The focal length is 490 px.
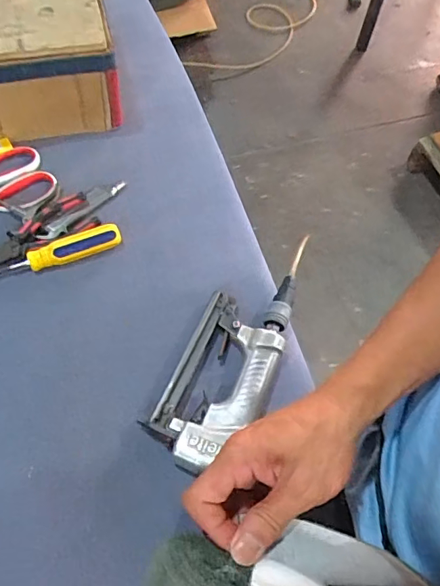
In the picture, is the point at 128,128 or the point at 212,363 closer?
the point at 212,363

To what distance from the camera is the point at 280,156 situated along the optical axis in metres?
1.731

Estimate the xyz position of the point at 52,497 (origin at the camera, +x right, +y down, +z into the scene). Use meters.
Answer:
(-0.165, 0.201, 0.473)

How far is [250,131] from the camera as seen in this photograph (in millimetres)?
1756

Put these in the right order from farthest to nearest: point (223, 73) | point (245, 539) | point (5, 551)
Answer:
point (223, 73), point (5, 551), point (245, 539)

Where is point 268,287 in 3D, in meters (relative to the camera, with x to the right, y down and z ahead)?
(0.060, -0.006, 0.608)

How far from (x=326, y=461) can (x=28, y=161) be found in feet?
1.838

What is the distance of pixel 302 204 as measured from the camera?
1.648 meters

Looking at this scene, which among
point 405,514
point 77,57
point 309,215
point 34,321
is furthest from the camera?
point 309,215

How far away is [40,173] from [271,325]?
371 mm

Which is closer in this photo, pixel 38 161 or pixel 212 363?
pixel 212 363

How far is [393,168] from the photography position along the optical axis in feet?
5.716

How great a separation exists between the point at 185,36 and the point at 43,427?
1887 mm

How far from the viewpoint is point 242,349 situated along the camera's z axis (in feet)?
1.827

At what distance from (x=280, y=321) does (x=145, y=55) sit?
21.03 inches

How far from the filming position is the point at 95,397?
524mm

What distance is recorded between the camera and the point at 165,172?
0.693 meters

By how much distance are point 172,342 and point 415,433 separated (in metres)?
0.293

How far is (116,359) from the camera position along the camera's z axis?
1.799 ft

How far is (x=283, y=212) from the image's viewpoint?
162.5 centimetres

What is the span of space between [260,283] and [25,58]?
0.403 m

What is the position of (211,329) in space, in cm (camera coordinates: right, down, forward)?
(-1.0, 4.3, 56.1)
